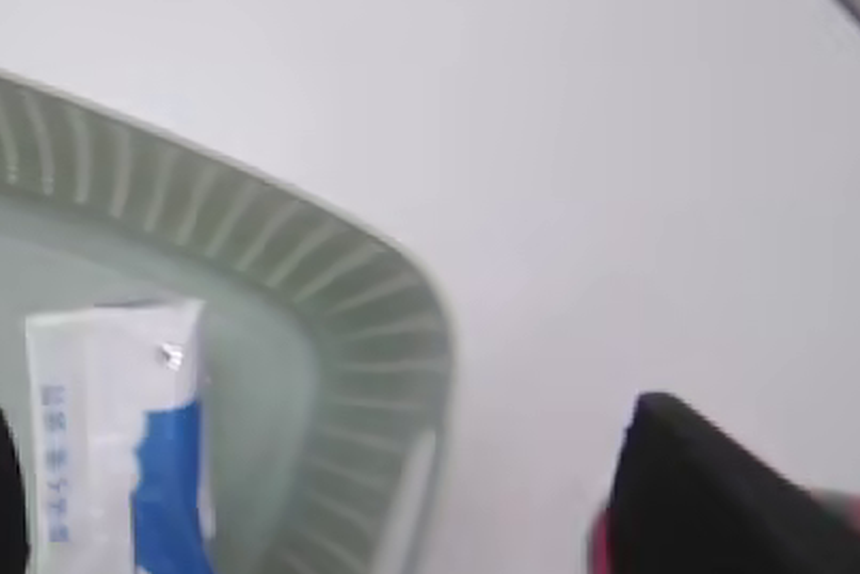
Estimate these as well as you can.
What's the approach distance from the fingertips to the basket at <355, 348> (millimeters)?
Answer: The basket at <355, 348>: 185 mm.
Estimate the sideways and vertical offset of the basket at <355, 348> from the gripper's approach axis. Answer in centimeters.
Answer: To line the gripper up with the basket at <355, 348> in its own frame, it should move 1.2 cm to the right and 8.5 cm down.
